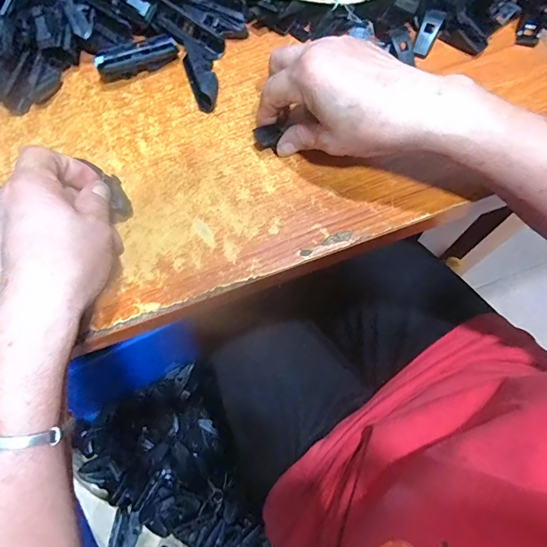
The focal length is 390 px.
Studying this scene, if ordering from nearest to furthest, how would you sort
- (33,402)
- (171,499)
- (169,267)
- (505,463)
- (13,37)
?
(33,402) < (505,463) < (169,267) < (13,37) < (171,499)

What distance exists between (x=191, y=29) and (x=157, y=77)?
0.191 ft

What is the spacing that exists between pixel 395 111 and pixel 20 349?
0.248 m

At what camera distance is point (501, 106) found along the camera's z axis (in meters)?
0.246

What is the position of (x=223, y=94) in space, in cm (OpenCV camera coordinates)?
(-4.5, -16.2, 35.2)

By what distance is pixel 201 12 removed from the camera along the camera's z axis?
1.201ft

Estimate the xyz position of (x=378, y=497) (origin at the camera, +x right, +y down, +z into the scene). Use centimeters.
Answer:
(7.4, 15.8, 27.5)

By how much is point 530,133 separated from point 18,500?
1.139 feet

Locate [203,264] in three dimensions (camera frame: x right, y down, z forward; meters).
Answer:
(-0.053, -0.007, 0.295)

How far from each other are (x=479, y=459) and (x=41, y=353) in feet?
0.851

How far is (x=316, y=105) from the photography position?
0.257 m

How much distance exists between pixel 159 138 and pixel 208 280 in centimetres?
14.0

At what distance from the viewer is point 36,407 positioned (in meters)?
0.194

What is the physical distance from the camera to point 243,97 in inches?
13.78

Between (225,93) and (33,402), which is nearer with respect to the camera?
(33,402)

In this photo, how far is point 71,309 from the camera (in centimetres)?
21.3

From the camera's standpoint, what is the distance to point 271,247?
0.979 feet

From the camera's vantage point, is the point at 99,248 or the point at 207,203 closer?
the point at 99,248

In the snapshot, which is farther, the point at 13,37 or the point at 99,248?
the point at 13,37

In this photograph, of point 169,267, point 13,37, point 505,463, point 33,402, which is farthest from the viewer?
point 13,37

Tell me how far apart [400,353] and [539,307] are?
2.017 feet

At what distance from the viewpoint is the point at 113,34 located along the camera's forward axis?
0.357 meters

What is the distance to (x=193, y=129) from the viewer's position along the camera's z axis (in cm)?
33.9
